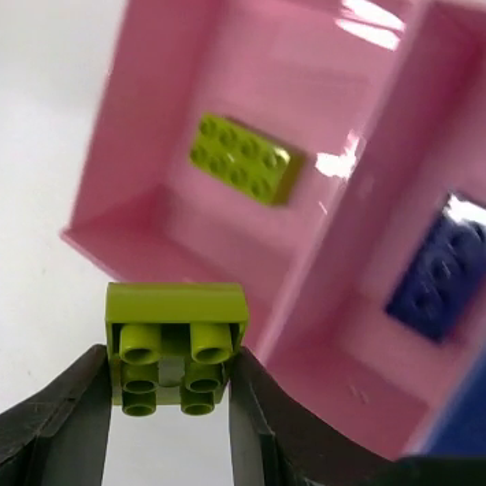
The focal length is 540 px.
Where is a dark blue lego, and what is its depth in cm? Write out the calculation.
Pixel: (467, 238)
Edges: (419, 248), (479, 284)
Size in pixels = √((479 - 419)² + (284 - 248)²) = 70 px
Physical size ≈ 3.0 cm
Depth = focal length × physical size / size in pixels = 540 × 3.0 / 70 = 23.1 cm
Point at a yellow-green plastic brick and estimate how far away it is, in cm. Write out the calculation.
Pixel: (259, 166)
Edges: (231, 186), (256, 132)
Size in pixels = √((256 - 231)² + (186 - 132)²) = 60 px
Physical size ≈ 3.2 cm
Depth = focal length × physical size / size in pixels = 540 × 3.2 / 60 = 28.8 cm
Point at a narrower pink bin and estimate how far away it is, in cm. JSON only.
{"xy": [415, 100], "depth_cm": 21.1}
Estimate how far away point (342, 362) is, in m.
0.28
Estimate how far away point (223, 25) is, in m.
0.32
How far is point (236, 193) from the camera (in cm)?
32.3
